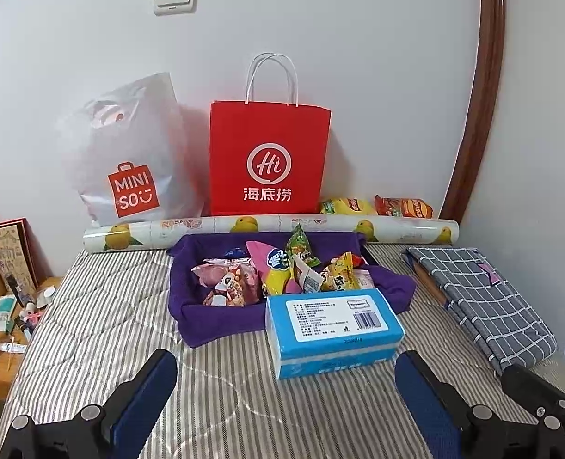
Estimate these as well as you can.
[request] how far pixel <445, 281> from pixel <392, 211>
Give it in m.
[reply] 0.289 m
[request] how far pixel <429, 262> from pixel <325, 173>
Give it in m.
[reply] 0.334 m
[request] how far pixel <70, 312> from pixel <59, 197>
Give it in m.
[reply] 0.398 m
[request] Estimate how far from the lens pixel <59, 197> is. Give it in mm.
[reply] 570 mm
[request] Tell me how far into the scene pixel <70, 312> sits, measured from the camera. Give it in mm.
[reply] 345 mm
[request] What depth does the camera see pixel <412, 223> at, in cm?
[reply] 62.0 cm
